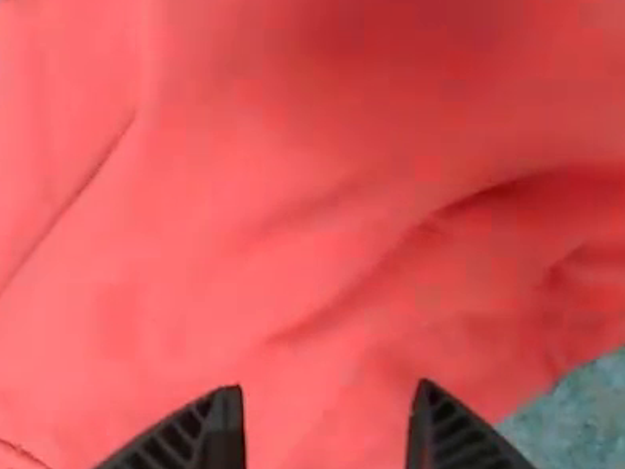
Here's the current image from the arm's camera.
the spot at (x=155, y=366) camera depth	0.206 meters
the spot at (x=275, y=298) camera depth	0.206 meters
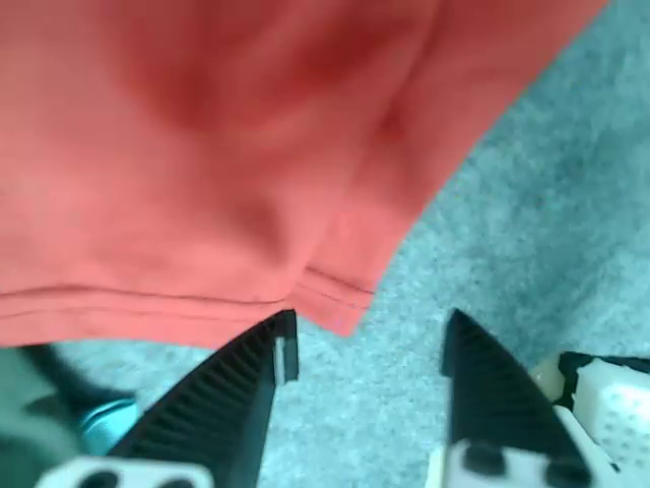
the spot at (x=140, y=381) camera depth	0.175 meters
the spot at (x=307, y=347) camera depth	0.180 meters
